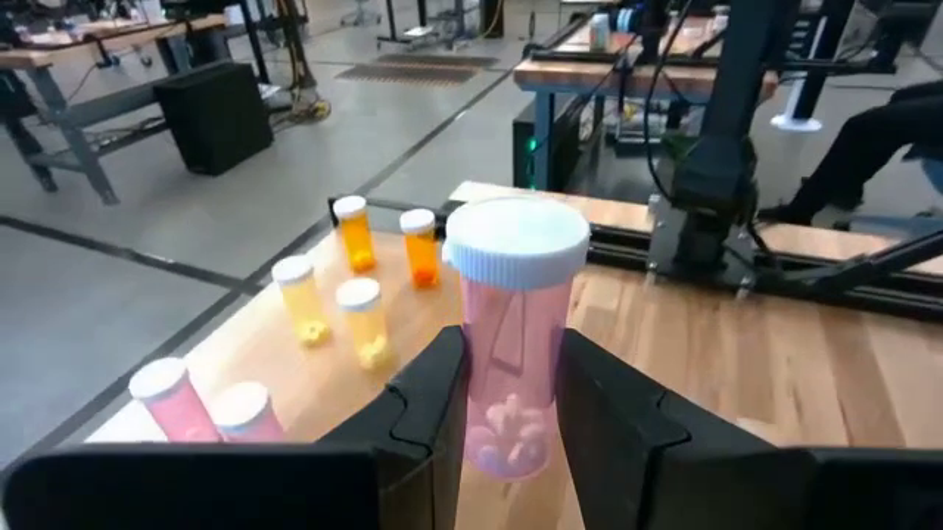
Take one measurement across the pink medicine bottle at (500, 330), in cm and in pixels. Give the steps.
Actual span ≈ 6.0 cm
Edge pixels: (477, 467), (524, 198)
Span in pixels = √((524 − 477)² + (467 − 198)²) = 273 px
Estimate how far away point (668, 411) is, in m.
0.067
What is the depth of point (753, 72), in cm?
47.2
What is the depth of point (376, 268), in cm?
42.0
